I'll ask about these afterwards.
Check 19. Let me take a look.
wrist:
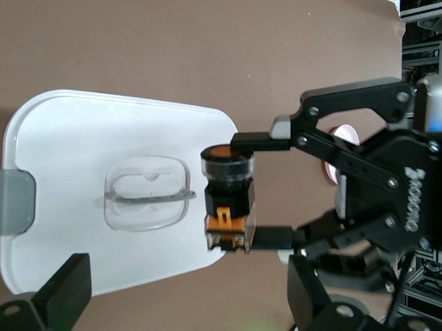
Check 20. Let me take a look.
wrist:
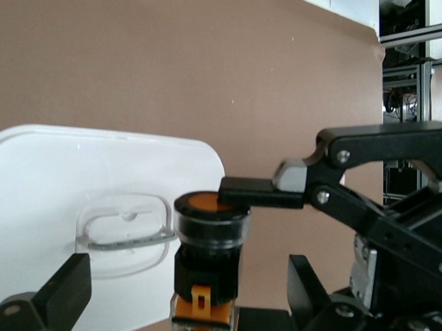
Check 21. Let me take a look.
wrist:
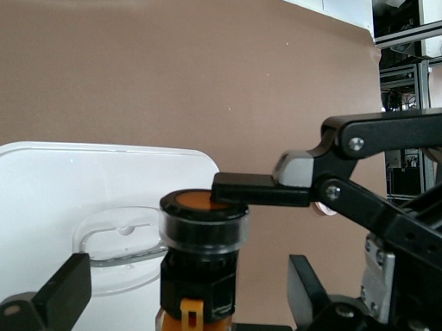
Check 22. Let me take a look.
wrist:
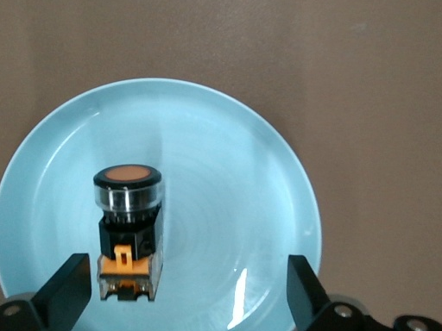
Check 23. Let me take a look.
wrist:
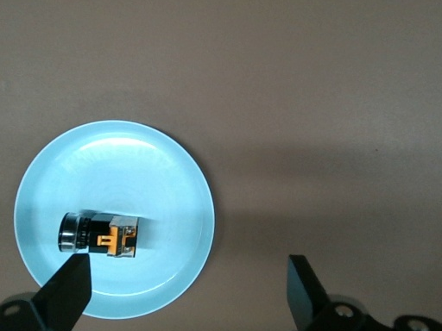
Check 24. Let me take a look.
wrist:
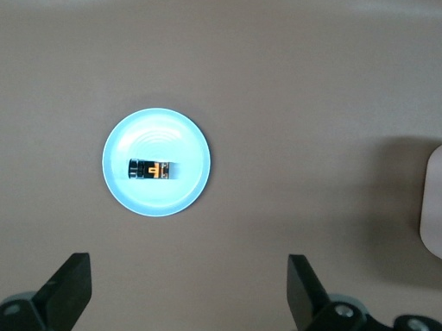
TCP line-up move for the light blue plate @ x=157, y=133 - 0.082 meters to the left / 0.049 meters up
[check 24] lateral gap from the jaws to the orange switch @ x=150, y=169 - 0.088 meters to the left
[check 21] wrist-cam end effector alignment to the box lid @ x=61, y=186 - 0.141 meters to the left / 0.006 meters up
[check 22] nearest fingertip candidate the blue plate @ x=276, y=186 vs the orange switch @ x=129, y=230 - the orange switch
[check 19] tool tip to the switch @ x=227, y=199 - 0.068 meters
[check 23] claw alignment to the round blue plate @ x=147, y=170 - 0.049 meters to the left / 0.026 meters up
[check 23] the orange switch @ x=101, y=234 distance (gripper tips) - 0.152 meters
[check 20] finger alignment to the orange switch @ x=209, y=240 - 0.010 meters to the right / 0.013 meters up
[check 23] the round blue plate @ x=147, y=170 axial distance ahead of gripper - 0.159 meters
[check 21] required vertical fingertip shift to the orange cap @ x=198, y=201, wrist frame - 0.040 meters up
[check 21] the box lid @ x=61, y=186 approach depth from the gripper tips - 0.175 meters
